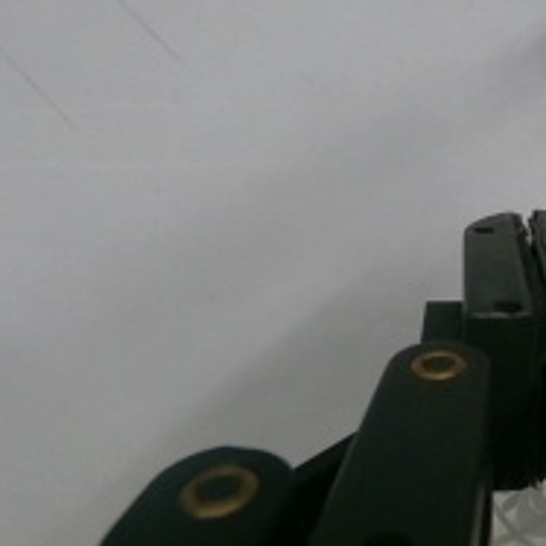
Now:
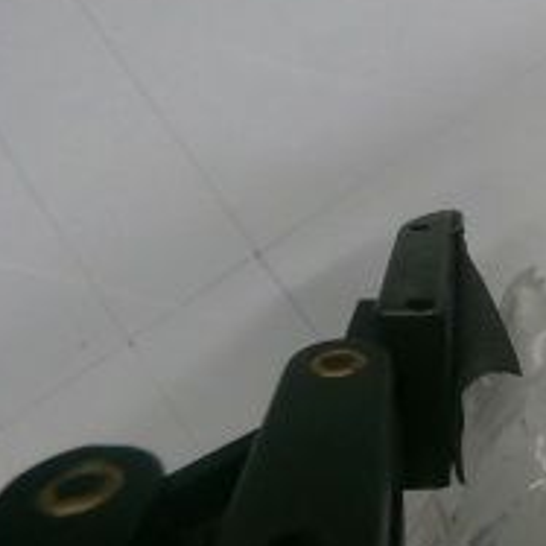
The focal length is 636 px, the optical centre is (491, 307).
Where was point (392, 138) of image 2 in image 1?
out of view
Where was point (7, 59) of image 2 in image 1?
out of view
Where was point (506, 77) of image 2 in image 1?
out of view
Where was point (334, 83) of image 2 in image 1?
out of view
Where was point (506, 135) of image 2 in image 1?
out of view
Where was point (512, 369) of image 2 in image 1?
out of view
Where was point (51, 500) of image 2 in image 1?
on the gripper
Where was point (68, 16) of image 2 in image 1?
out of view
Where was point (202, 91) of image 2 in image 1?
out of view
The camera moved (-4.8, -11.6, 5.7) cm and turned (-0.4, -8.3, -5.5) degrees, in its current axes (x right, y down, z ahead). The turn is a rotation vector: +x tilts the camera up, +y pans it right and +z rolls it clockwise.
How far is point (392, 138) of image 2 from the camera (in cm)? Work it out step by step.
Match in image 1: out of view, so can't triangulate
Depth by eye ≈ 13.9 cm
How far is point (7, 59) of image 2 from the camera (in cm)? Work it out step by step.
Match in image 1: out of view, so can't triangulate
Depth by eye ≈ 14.2 cm
